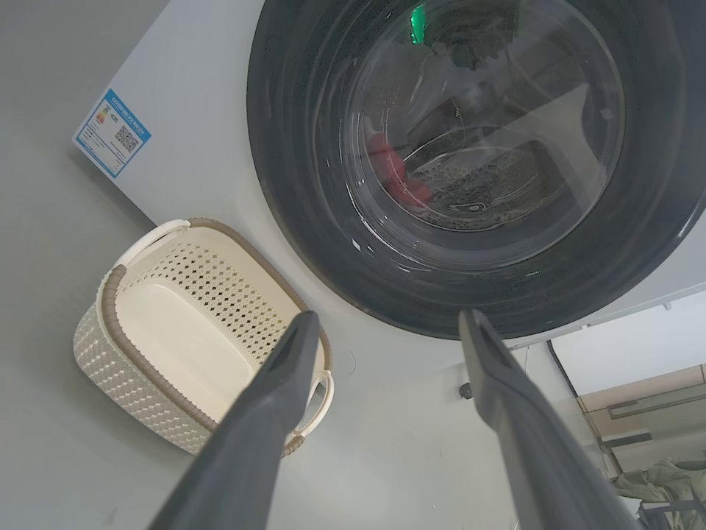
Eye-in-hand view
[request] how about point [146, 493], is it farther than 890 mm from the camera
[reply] No.
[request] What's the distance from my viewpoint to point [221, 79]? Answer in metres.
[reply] 0.390 m.
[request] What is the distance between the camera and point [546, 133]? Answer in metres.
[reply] 0.374 m.
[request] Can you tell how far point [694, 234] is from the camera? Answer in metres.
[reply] 0.335 m.
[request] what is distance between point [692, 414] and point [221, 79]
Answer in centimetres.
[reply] 451.9 cm.
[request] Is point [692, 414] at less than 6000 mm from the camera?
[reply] Yes.
